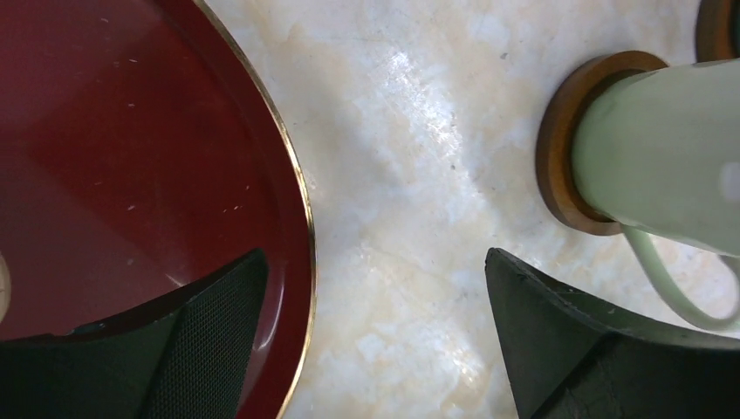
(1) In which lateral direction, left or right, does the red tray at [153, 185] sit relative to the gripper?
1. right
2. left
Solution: 2.
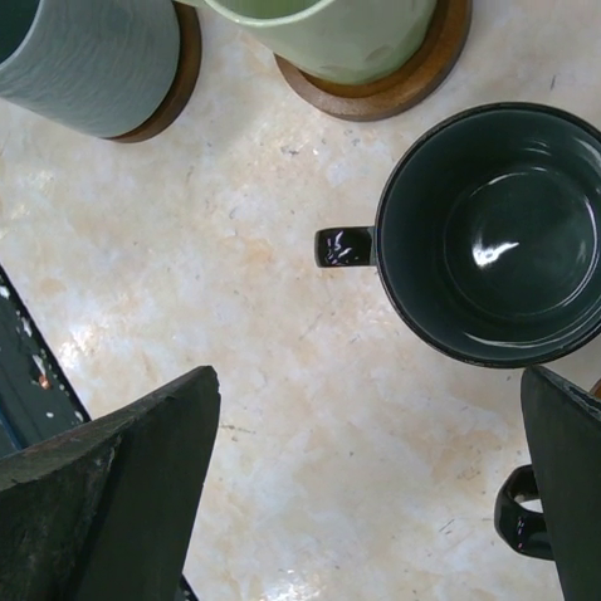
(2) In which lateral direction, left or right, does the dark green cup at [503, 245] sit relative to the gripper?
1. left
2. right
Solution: 2.
